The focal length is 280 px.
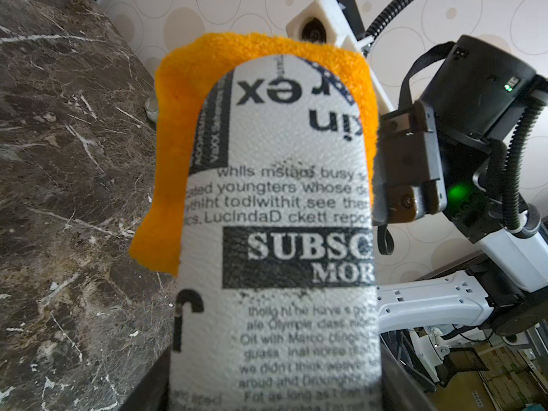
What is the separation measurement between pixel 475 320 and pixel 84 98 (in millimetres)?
653

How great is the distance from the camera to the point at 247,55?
3.67 inches

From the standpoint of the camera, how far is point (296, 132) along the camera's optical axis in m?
0.08

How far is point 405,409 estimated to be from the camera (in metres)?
0.07

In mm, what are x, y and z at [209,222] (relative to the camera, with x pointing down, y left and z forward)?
(5, 19, 79)

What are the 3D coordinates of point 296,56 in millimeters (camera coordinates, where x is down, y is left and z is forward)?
(-45, -7, 89)

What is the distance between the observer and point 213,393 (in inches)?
2.76

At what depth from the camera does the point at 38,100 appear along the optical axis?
33.5 cm

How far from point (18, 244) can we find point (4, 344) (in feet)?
0.26

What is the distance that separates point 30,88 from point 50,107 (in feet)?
0.09

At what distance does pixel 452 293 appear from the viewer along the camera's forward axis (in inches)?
16.12

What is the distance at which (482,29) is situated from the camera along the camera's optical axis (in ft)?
1.72

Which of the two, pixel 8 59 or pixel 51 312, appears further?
pixel 8 59

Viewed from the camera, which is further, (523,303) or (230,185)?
(523,303)

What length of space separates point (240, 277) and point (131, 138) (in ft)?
1.45

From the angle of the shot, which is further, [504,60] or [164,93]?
[504,60]

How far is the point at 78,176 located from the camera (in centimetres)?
32.6

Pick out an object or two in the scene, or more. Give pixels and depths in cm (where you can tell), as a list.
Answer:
- fluffy orange cloth [178, 139]
- eyeglass case [285, 233]: 7.8 cm
